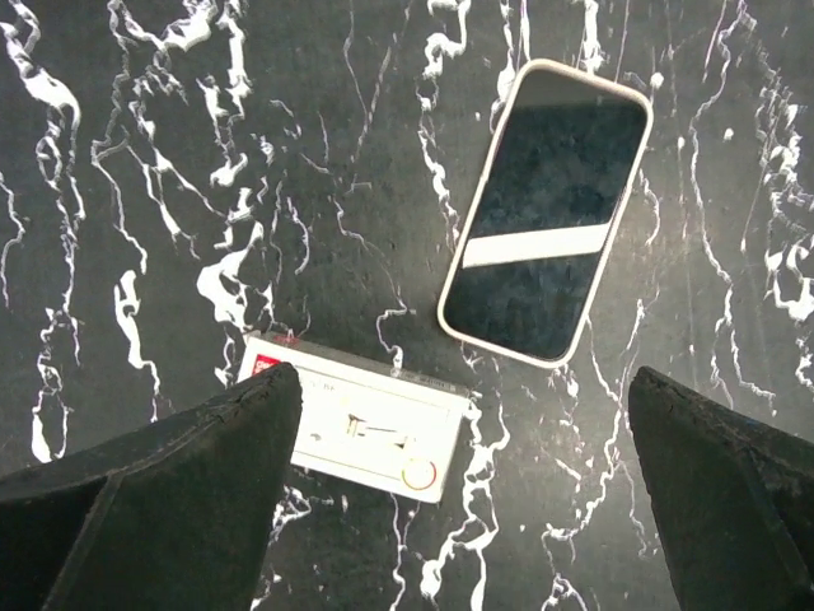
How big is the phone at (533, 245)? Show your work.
True span ~ 15.0 cm
Edge pixels: (498, 351), (591, 75)
Span in pixels = sqrt((591 - 498)**2 + (351 - 75)**2) = 291 px
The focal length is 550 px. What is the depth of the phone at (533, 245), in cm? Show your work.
Distance from the camera = focal length * true span / span in pixels = 550 * 15.0 / 291 = 28.4 cm
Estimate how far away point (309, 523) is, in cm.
29.9
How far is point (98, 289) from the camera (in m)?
0.292
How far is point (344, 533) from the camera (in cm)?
30.0
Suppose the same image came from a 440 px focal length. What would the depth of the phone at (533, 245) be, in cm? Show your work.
Distance from the camera = focal length * true span / span in pixels = 440 * 15.0 / 291 = 22.7 cm
